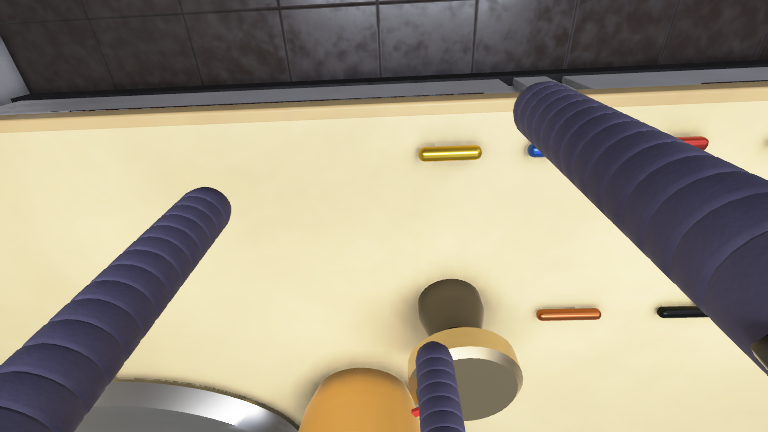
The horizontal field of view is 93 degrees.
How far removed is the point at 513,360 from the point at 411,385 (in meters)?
0.115

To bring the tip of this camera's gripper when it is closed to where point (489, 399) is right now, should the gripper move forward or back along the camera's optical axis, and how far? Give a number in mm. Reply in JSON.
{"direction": "forward", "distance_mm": 269}

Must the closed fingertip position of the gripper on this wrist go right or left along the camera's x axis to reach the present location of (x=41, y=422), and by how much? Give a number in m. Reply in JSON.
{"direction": "left", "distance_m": 0.059}

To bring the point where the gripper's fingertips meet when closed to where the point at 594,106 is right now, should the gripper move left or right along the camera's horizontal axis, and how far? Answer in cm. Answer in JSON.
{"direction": "right", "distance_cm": 4.3}

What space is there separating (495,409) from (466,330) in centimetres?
10.8

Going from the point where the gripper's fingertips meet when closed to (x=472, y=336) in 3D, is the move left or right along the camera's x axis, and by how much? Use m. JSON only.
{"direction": "right", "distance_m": 0.092}

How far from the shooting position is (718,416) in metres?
0.650

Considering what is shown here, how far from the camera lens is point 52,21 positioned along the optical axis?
1135 millimetres

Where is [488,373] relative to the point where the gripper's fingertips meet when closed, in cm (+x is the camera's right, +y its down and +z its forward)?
(10.9, 16.1, 24.6)

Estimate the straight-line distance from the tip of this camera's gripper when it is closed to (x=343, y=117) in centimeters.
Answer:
27.9

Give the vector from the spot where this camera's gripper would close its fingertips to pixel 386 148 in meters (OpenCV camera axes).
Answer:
(0.000, -0.082, 0.267)

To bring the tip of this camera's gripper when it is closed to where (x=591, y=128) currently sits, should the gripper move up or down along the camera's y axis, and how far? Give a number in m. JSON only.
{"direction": "up", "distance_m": 0.024}

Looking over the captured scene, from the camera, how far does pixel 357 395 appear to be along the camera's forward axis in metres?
0.538

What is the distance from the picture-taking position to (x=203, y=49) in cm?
116.9

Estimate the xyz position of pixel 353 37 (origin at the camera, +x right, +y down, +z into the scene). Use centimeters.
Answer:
(-9.6, -56.3, 114.5)

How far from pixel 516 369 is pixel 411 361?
113 millimetres

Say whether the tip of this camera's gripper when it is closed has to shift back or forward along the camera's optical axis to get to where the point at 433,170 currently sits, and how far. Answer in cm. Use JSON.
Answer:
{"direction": "forward", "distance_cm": 28.0}

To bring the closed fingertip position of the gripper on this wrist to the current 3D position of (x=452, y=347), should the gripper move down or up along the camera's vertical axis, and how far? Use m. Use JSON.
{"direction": "down", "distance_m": 0.131}

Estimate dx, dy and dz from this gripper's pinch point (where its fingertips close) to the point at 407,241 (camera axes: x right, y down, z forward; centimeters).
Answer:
(2.8, 2.6, 33.0)

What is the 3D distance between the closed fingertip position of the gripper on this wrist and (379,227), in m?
0.320
